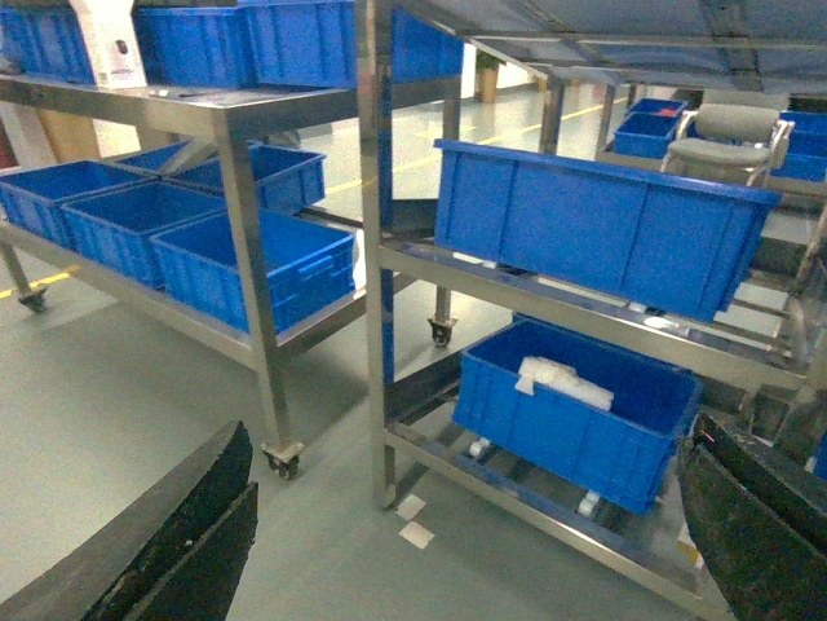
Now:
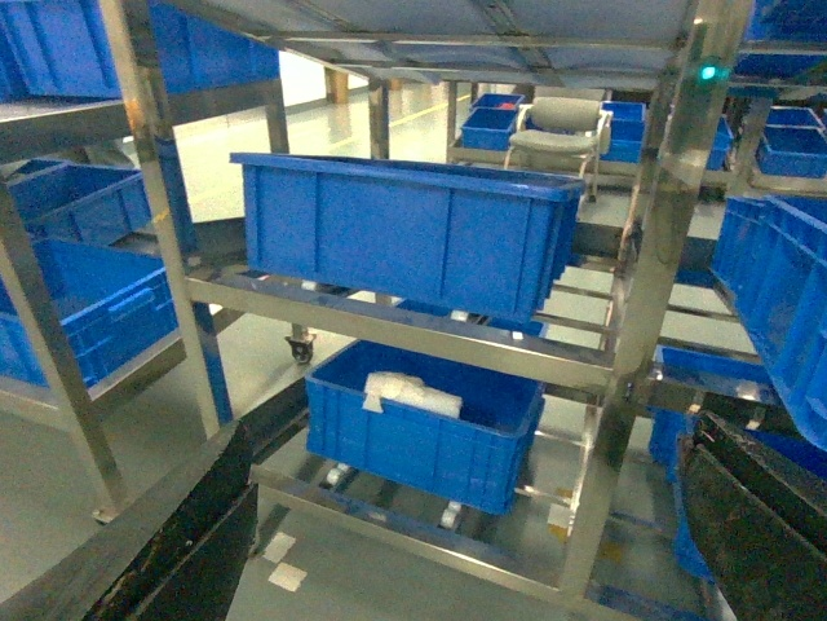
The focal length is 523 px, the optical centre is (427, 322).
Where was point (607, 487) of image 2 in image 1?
hidden
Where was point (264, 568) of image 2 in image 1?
[395, 523]
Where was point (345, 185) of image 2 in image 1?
[541, 174]
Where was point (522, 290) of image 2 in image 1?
[709, 289]
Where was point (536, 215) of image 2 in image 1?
[737, 216]
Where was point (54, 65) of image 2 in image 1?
[284, 58]
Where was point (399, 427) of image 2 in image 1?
[548, 412]
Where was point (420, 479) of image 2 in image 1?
[560, 465]
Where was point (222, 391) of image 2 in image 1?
[390, 353]
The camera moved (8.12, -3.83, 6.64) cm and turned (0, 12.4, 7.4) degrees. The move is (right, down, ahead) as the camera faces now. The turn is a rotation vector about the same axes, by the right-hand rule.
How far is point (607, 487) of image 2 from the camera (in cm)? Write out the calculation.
Same point in image 1: hidden, so can't triangulate
Estimated depth ≈ 67.7 cm
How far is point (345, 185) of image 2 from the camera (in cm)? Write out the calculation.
Same point in image 1: (541, 174)
Lens distortion: small
Corrected for the turn = (541, 174) rotated by (0, -12.4, -7.4) degrees = (407, 171)
Parallax in x = 407 - 345 = 62 px
Pixels from centre = 407 - 427 = -20 px
Depth = (focal length · move right - pixels from centre · move ahead) / parallax = (523 · 8.12 - (-20) · 6.64) / 62 = (4246.76 - (-132.8)) / 62 = 4379.56 / 62 = 70.6 cm
